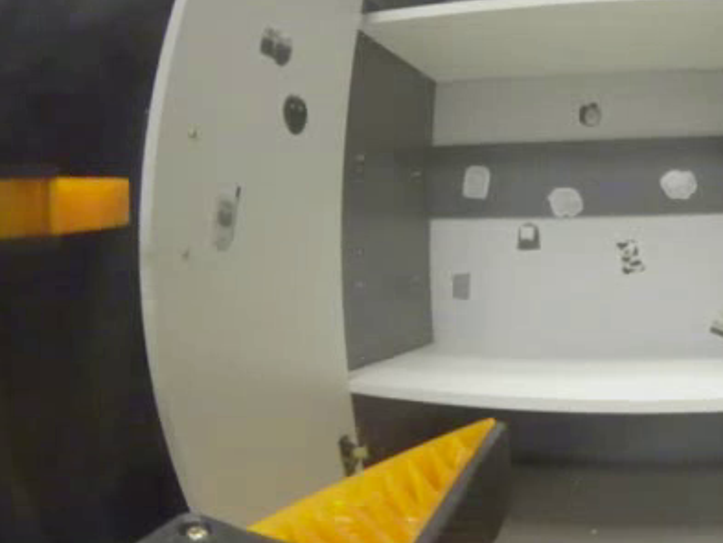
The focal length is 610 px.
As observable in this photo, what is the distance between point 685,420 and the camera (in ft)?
2.506

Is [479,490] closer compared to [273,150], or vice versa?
[479,490]

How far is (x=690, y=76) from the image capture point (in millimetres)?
719

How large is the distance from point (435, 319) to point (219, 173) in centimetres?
51.5

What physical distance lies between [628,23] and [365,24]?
334mm

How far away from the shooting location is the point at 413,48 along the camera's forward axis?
0.767 m

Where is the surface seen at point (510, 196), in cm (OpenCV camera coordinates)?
(22.6, -13.0, 86.9)

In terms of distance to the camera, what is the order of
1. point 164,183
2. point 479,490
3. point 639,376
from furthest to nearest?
point 639,376 > point 164,183 > point 479,490

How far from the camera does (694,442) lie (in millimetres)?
760

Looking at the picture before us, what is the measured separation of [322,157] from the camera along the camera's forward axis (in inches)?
25.96

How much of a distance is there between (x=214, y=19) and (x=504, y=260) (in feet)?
1.914

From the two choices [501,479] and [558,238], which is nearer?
[501,479]

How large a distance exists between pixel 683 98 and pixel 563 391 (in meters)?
0.519

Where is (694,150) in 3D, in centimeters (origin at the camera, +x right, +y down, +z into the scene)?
(47.3, -19.8, 73.0)

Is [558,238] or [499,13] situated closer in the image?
[499,13]

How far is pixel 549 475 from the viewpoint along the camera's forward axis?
838mm

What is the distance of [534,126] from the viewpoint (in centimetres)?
84.4

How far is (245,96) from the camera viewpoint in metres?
0.542

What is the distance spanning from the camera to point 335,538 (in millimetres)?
115

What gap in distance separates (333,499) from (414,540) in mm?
24

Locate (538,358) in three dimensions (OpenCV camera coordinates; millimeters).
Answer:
(244, 142, 814)

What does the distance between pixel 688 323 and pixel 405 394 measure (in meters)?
0.430

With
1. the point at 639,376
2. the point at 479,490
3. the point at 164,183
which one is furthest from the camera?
the point at 639,376
